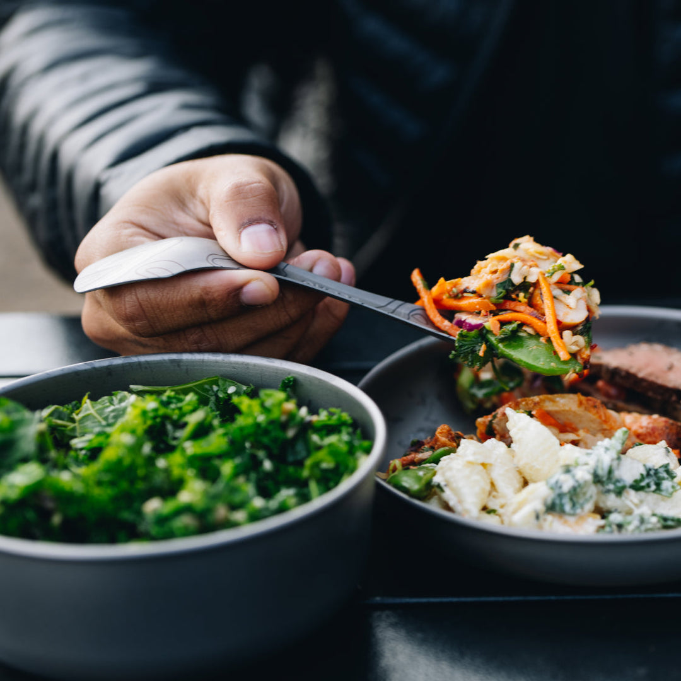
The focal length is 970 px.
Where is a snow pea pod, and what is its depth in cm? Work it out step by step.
Pixel: (532, 354)
Opposite edges: (485, 337), (581, 371)
Size in pixels = sqrt((581 - 485)^2 + (371 - 337)^2) = 102 px
Actual size ≈ 3.6 cm
Distance from the camera = focal length * actual size / size in pixels = 970 * 3.6 / 102 = 34.2 cm
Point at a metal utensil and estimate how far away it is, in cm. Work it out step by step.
Pixel: (215, 258)
Opposite edges: (87, 266), (452, 337)
Size in pixels = sqrt((452 - 87)^2 + (337 - 266)^2) = 372 px
Actual size ≈ 13.6 cm
Distance from the camera = focal length * actual size / size in pixels = 970 * 13.6 / 372 = 35.5 cm
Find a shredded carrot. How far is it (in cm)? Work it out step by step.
Pixel: (552, 318)
Opposite edges: (540, 270), (563, 360)
Size in pixels = sqrt((563 - 540)^2 + (360 - 270)^2) = 93 px
Actual size ≈ 3.3 cm
Distance from the camera = focal length * actual size / size in pixels = 970 * 3.3 / 93 = 34.4 cm
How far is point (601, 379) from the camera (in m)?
0.412
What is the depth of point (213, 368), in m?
0.323
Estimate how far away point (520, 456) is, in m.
0.317
